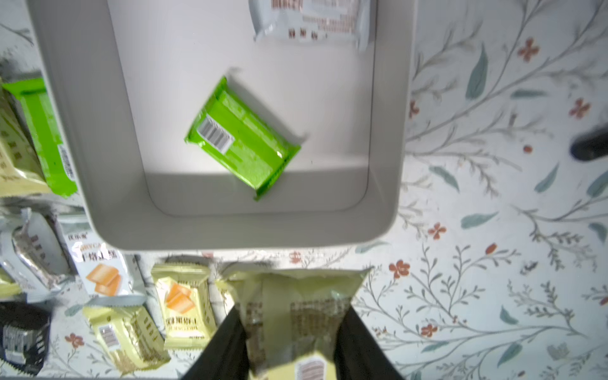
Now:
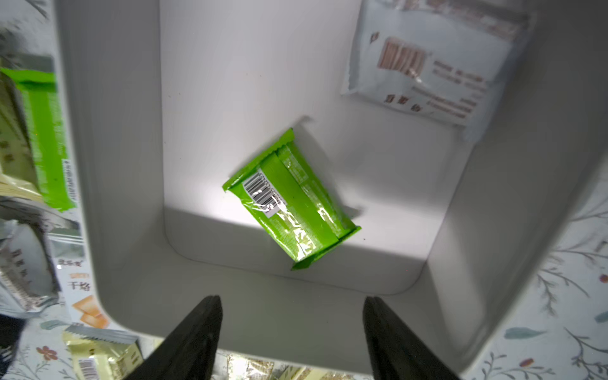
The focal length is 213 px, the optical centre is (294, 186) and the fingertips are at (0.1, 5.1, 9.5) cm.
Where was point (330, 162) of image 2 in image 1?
[268, 103]
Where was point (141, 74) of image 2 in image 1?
[102, 59]
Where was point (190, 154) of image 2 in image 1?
[155, 122]
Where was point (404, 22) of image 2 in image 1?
out of view
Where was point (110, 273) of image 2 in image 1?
[104, 214]
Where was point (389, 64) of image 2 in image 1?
[278, 3]
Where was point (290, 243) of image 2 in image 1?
[246, 173]
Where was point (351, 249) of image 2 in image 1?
[304, 174]
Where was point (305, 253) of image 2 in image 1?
[261, 179]
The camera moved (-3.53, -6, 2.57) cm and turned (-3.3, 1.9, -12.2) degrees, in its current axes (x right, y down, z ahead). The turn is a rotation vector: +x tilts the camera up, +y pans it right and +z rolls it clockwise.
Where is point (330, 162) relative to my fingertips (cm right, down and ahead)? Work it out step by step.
In image 1: (268, 103)
Lens distortion: small
Without the rotation = (268, 103) rotated by (3.3, -1.9, 12.2) degrees = (280, 84)
Parallax in y = 84 - 162 = -78 px
Pixels from centre = 84 - 186 = -102 px
Depth = (focal length · move down - pixels from centre · move ahead) / parallax = (213 · (-6) - (-102) · 2.57) / (-78) = (-1278 - (-262.14)) / (-78) = -1015.86 / (-78) = 13.0 cm
Right of the camera ≈ 2.2 cm
Down from the camera ≈ -1.3 cm
From the fingertips = (right, down, depth) - fingertips = (2.2, -1.3, 13.0) - (0.1, 5.1, 9.5) = (2.1, -6.4, 3.5) cm
Is that point where the fingertips would close? no
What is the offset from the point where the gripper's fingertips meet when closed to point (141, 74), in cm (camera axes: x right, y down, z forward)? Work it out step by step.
In image 1: (102, 59)
Lens distortion: small
Without the rotation = (102, 59) rotated by (3.3, -1.9, 12.2) degrees = (115, -4)
Parallax in y = -4 - 74 = -78 px
Pixels from centre = -4 - 186 = -190 px
Depth = (focal length · move down - pixels from centre · move ahead) / parallax = (213 · (-6) - (-190) · 2.57) / (-78) = (-1278 - (-488.3)) / (-78) = -789.7 / (-78) = 10.1 cm
Right of the camera ≈ -7.3 cm
Down from the camera ≈ -5.0 cm
From the fingertips = (right, down, depth) - fingertips = (-7.3, -5.0, 10.1) - (0.1, 5.1, 9.5) = (-7.4, -10.1, 0.6) cm
Is that point where the fingertips would close? no
